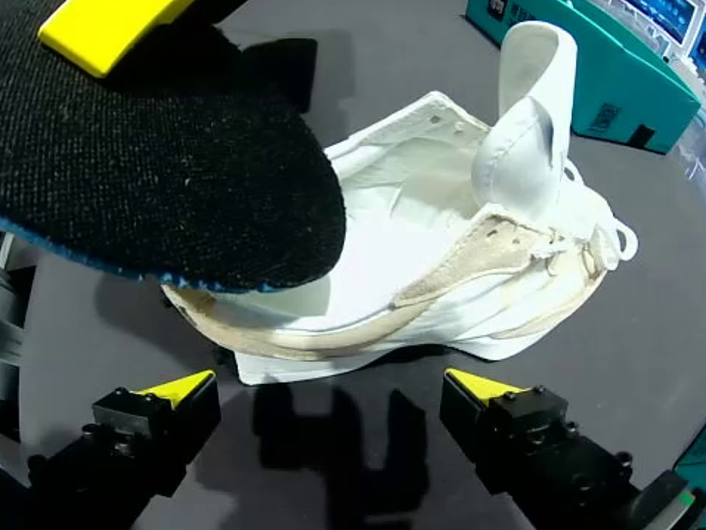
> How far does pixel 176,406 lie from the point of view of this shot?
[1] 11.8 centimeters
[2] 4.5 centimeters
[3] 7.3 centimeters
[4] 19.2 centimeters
3
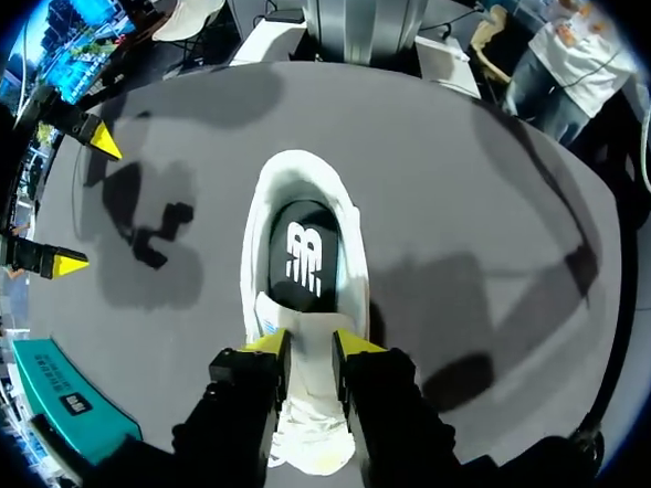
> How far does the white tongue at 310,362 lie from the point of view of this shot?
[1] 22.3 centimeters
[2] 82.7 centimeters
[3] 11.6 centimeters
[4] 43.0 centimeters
3
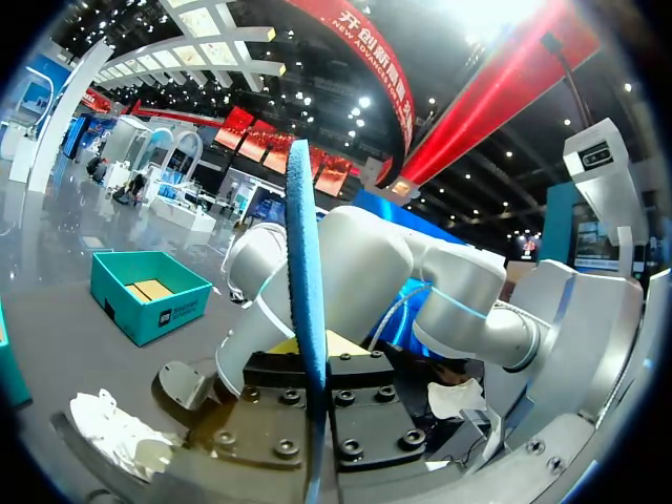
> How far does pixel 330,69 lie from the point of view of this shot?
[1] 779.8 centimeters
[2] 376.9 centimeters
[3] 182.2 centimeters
2
